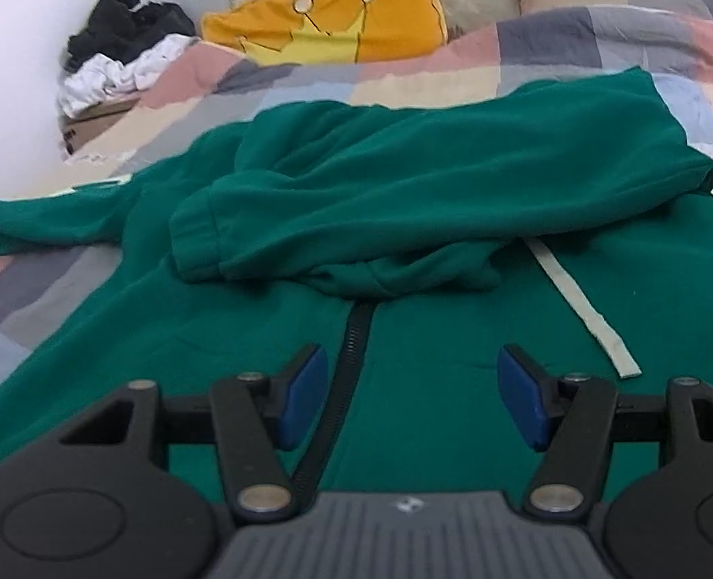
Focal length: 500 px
point (x=137, y=363) / point (x=56, y=36) distance (mm) = 1375
distance from camera to point (x=56, y=36) (mm) = 1137
point (x=611, y=140) vs point (x=681, y=4) closest = point (x=611, y=140)
point (x=308, y=453)–point (x=681, y=4) distance (mm) = 1013
depth at point (x=472, y=506) (mm) = 57
viewer distance to point (x=137, y=363) (mm) = 297
